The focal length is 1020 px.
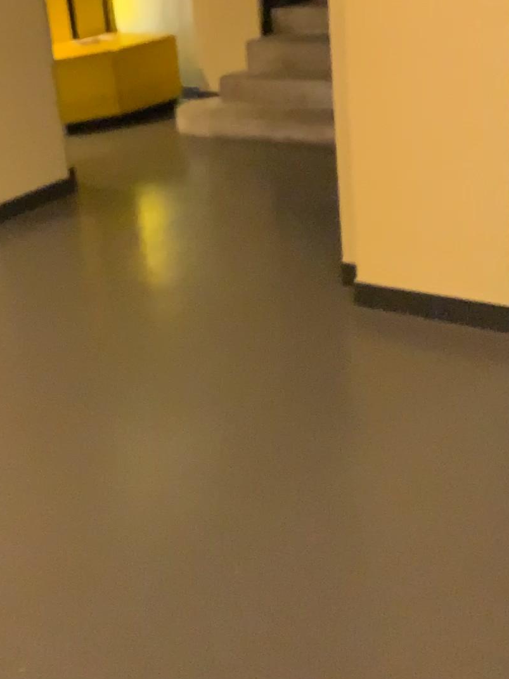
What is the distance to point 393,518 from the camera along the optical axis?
95.0 inches

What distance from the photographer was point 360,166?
338cm

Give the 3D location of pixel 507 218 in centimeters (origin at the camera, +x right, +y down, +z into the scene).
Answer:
(76, -36, 310)

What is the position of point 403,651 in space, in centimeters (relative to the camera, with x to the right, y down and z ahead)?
(28, 59, 203)

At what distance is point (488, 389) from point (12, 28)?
287cm

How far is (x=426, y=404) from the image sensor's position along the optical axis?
2.89 m

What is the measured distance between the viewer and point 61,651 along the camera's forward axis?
6.85 feet

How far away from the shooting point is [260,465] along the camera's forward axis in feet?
8.76

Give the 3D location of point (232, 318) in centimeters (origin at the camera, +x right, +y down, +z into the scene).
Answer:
(-8, -7, 354)

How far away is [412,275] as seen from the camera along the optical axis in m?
3.39

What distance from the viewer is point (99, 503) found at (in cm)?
256

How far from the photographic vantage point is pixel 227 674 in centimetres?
200

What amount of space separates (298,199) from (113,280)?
3.82 feet

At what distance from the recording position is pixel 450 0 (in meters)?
2.93
